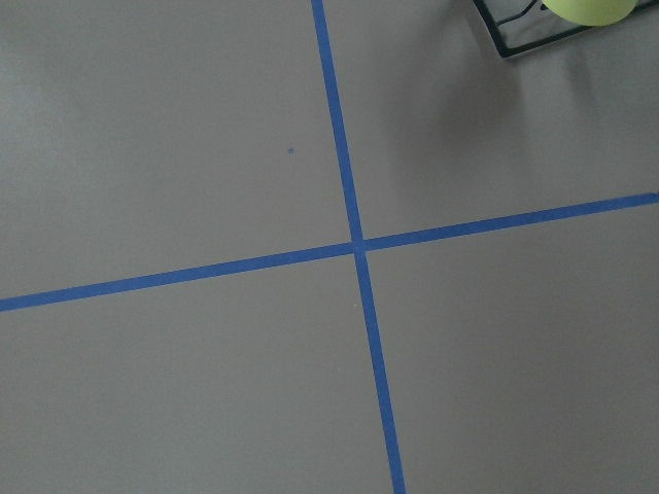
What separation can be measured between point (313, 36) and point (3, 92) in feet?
0.889

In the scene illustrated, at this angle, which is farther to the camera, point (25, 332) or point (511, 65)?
point (511, 65)

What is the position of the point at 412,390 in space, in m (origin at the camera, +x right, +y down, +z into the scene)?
(0.070, 0.120, 0.404)

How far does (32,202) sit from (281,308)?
229 millimetres

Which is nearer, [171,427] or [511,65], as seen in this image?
[171,427]

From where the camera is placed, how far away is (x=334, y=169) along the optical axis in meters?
0.413

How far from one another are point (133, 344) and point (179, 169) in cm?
15.2

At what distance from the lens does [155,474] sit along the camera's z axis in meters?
0.393

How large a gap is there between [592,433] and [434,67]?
345mm

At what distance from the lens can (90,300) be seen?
1.310ft

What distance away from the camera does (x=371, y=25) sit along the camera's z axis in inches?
16.58

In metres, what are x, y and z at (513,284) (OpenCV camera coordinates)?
(0.158, 0.031, 0.412)

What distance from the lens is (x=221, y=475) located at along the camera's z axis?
395 millimetres

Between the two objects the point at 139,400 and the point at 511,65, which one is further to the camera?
the point at 511,65

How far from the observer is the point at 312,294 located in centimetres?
40.6

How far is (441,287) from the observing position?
410 millimetres

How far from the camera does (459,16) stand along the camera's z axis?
42.3 centimetres

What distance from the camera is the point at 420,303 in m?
0.409

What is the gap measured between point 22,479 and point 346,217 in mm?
344

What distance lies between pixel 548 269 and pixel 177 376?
32.8 centimetres

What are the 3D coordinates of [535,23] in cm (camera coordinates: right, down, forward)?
(18.4, -20.1, 42.4)
